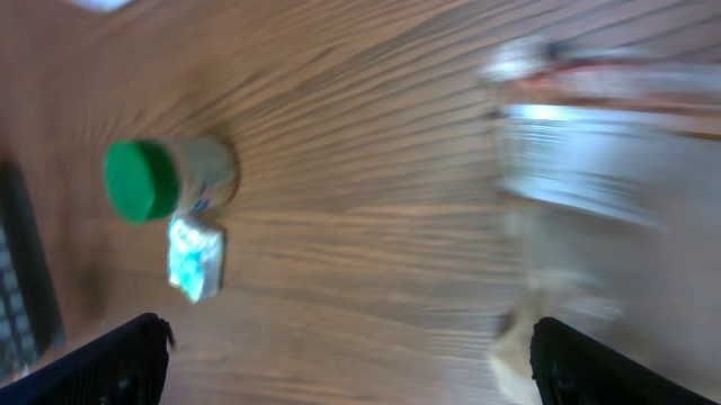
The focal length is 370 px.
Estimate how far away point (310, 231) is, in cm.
30.8
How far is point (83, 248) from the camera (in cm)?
54.2
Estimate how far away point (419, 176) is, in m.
0.249
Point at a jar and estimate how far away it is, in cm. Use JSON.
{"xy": [171, 178], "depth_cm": 28.1}
